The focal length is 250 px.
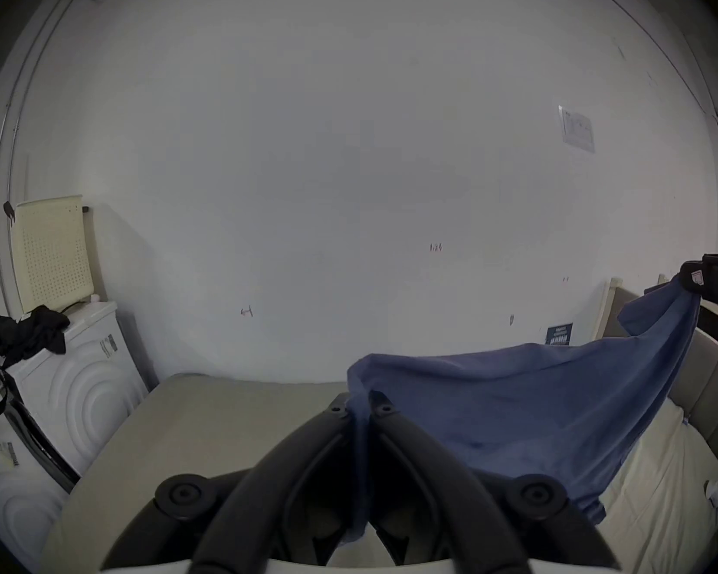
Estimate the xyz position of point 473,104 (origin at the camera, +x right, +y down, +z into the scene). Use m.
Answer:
(0.361, -0.575, 0.583)

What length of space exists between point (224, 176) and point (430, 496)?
84.8cm

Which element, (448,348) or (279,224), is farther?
(448,348)

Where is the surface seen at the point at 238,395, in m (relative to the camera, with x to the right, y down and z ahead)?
(-0.414, 0.373, 0.734)

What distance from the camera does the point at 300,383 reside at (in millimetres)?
863

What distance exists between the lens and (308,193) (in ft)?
2.215

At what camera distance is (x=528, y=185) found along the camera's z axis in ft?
2.168

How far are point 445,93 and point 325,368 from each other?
1.006 meters

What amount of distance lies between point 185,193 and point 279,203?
1.169 ft

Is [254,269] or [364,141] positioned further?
[254,269]

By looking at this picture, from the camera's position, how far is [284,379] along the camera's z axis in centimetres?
86.5

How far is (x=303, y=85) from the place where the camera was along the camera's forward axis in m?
0.566

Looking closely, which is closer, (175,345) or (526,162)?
(526,162)

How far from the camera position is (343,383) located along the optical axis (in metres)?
0.832

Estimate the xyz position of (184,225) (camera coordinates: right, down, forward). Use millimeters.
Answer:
(-598, -211, 695)

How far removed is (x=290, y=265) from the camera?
0.741 metres

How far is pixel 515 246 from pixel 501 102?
49.6cm

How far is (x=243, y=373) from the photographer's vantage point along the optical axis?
86.3 cm

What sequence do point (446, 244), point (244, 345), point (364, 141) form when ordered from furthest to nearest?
point (244, 345)
point (446, 244)
point (364, 141)

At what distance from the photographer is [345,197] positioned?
68.0cm

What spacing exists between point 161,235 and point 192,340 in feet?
1.393

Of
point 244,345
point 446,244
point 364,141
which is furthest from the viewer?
point 244,345

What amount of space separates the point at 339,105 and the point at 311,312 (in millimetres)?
650
